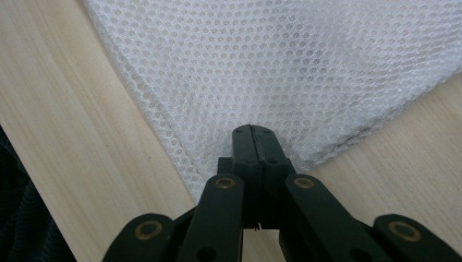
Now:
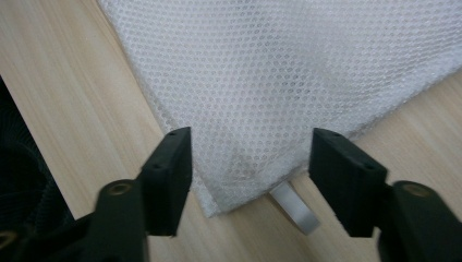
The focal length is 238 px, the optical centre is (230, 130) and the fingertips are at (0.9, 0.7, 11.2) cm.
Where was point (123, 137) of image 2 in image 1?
[114, 131]
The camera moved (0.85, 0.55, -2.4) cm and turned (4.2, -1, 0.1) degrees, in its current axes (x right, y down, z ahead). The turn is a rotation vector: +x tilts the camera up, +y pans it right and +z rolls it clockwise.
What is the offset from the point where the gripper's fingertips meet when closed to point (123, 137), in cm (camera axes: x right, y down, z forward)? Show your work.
Match in image 1: (114, 131)
Lens distortion: small
Corrected for the turn = (114, 131) rotated by (-4.2, 1, -0.1) degrees = (119, 149)
Shift in y = 149 - 137 = 12 px
Pixels from centre = 149 - 130 = 19 px
Depth = (focal length · move down - pixels from centre · move ahead) / shift = (238 · 0.55 - 19 · (-2.4)) / 12 = (130.9 - (-45.6)) / 12 = 176.5 / 12 = 14.7 cm
Right of the camera = (x - centre x) · depth / focal length = (123 - 230) · 14.7 / 238 = -6.6 cm
Down from the camera = (y - centre y) · depth / focal length = (137 - 130) · 14.7 / 238 = 0.4 cm
Offset = (right, down, depth) - fingertips = (-6.6, 0.4, 14.7) - (0.9, 0.7, 11.2) = (-7.5, -0.3, 3.5) cm
Between the fingers? no
